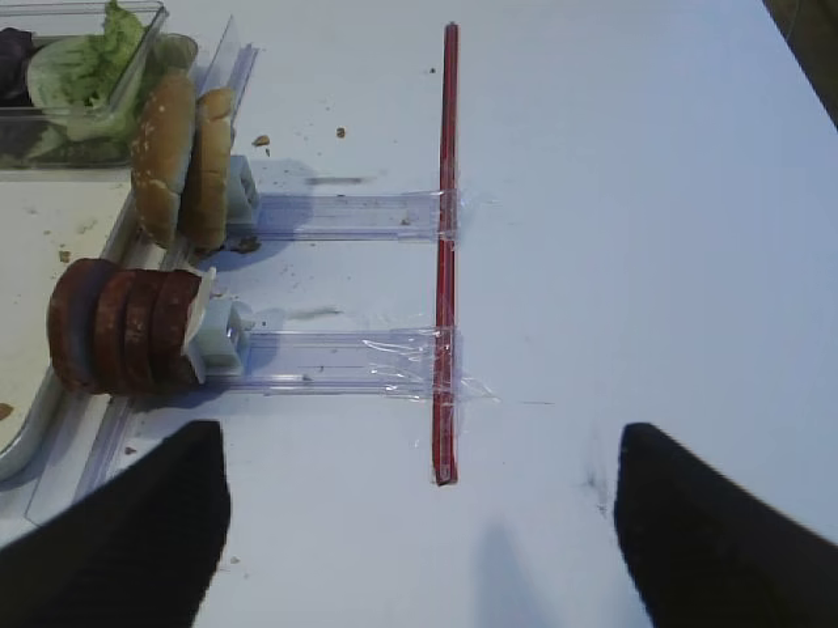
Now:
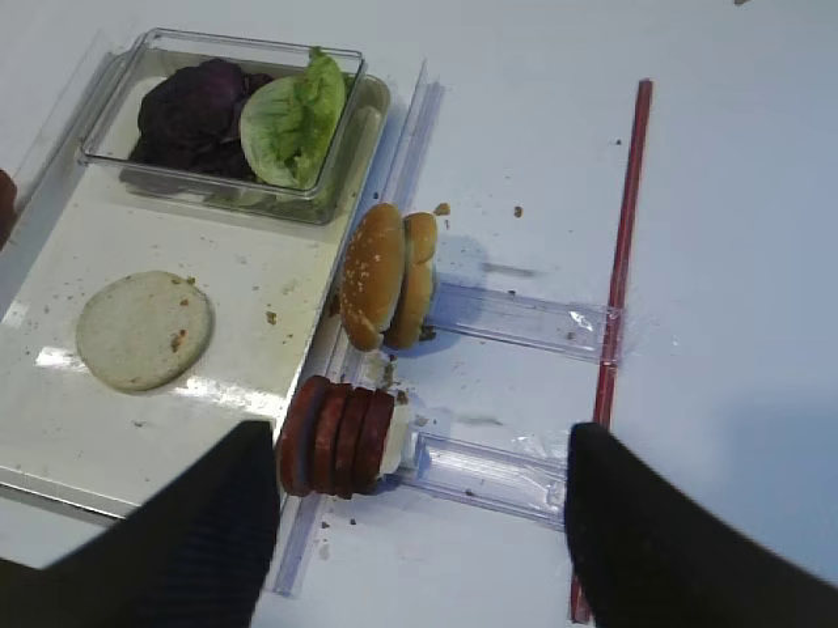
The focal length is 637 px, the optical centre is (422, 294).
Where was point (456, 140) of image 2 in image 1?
[272, 87]
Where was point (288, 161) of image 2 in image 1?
[83, 102]
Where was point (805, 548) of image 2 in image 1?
[673, 363]
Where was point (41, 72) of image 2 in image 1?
out of view
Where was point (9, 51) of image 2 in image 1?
out of view
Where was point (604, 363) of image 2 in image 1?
[441, 238]
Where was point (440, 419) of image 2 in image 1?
[270, 319]
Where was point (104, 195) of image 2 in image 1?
out of view
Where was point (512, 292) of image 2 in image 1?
[341, 195]
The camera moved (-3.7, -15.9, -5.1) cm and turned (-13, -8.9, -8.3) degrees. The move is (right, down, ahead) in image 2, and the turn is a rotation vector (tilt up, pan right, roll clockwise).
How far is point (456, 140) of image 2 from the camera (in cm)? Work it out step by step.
Match in image 1: (272, 87)
Lens distortion: small
Without the rotation = (272, 87) rotated by (13, 8.9, 8.3) degrees = (408, -97)
Disparity in y = -97 - 140 = -237 px
Pixels from centre = -97 - 294 = -391 px
Depth = (focal length * move down - pixels from centre * move ahead) / disparity = (637 * (-15.9) - (-391) * (-5.1)) / (-237) = (-10128.3 - 1994.1) / (-237) = -12122.4 / (-237) = 51.1 cm
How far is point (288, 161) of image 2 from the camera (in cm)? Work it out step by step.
Match in image 1: (83, 102)
Lens distortion: small
Without the rotation = (83, 102) rotated by (13, 8.9, 8.3) degrees = (215, -94)
Disparity in y = -94 - 161 = -255 px
Pixels from centre = -94 - 294 = -388 px
Depth = (focal length * move down - pixels from centre * move ahead) / disparity = (637 * (-15.9) - (-388) * (-5.1)) / (-255) = (-10128.3 - 1978.8) / (-255) = -12107.1 / (-255) = 47.5 cm
